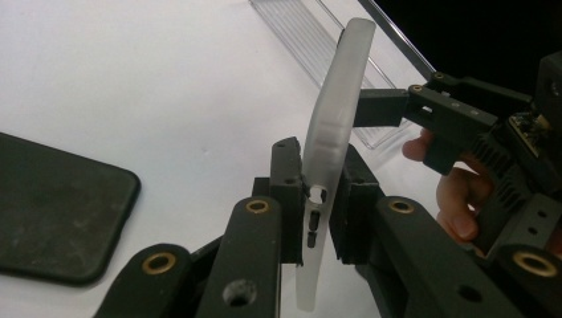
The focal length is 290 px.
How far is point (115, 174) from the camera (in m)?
0.199
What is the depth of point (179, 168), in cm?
23.1
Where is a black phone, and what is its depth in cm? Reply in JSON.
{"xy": [57, 213], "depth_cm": 17.4}
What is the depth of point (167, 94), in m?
0.258
